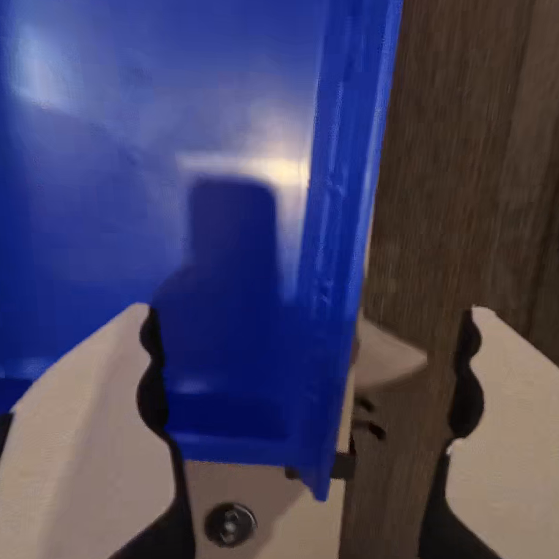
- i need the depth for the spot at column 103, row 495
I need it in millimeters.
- About 71 millimeters.
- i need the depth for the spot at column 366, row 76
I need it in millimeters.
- About 192 millimeters.
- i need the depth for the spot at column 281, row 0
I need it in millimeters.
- About 266 millimeters.
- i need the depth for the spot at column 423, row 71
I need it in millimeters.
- About 991 millimeters.
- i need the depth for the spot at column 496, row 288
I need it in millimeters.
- About 1057 millimeters.
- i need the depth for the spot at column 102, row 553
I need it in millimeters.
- About 62 millimeters.
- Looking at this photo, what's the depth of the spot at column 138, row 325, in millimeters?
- About 115 millimeters.
